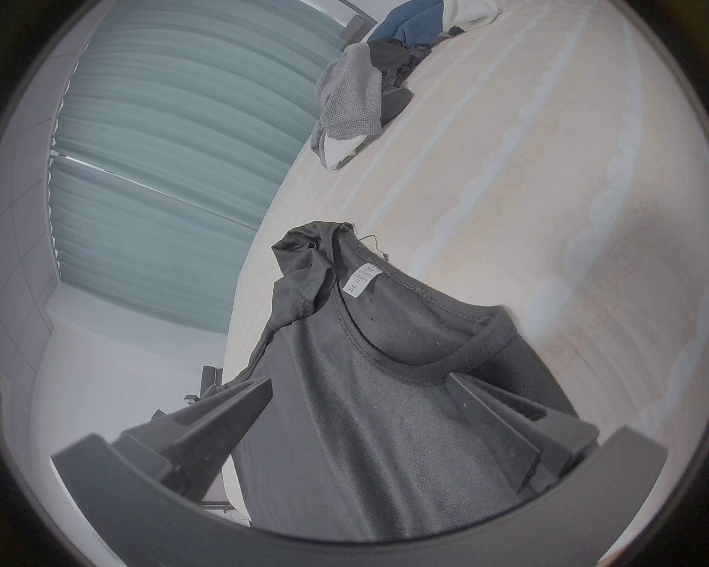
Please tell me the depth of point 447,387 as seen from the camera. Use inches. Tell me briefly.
The z-distance from the camera to point 447,387 is 3.5 in.
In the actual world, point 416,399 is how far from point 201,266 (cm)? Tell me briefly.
Measured point to point, point 416,399 and point 201,266 are 206.4 cm apart.
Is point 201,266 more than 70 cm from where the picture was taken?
Yes.
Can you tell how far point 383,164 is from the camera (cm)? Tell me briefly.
The distance from the camera to point 383,164 is 19.9 cm.
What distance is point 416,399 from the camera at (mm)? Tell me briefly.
From the viewpoint of this photo, point 416,399 is 95 mm away.
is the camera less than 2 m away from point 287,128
Yes.
